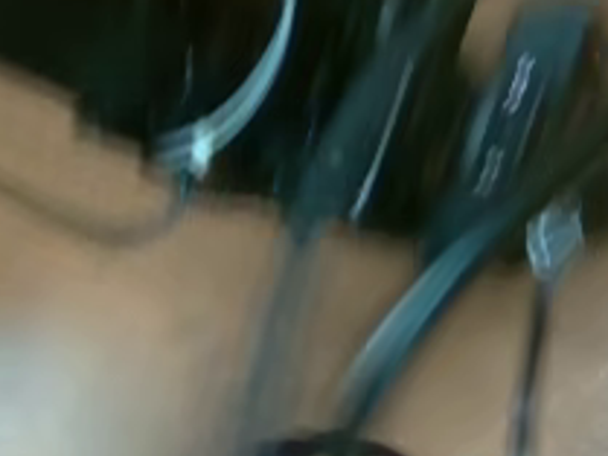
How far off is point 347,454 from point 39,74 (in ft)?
1.082

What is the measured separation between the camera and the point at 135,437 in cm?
57.5

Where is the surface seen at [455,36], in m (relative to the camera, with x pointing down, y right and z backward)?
(-0.045, 0.034, -0.229)

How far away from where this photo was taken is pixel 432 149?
226 millimetres

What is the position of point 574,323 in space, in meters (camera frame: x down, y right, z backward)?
(0.041, 0.114, -0.423)

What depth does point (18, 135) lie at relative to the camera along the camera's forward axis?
0.708m

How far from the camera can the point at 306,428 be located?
49.9cm

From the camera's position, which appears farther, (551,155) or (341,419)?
(341,419)

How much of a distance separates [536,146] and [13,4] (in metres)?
0.123

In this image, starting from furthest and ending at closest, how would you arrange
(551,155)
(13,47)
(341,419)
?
(341,419) → (551,155) → (13,47)

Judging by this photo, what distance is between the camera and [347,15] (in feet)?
0.738

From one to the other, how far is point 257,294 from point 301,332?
1.50 inches

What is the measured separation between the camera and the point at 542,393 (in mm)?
427

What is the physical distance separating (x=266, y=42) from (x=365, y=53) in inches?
1.03

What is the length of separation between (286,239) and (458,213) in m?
0.305

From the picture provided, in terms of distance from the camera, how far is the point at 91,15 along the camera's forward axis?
18.9 centimetres

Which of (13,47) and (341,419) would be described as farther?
(341,419)

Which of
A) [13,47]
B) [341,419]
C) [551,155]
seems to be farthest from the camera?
[341,419]

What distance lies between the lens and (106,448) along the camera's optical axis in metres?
0.590

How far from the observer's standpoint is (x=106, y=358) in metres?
0.603

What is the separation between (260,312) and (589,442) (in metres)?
0.190

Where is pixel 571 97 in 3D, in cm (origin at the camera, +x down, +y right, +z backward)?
(-3.0, 6.1, -23.0)
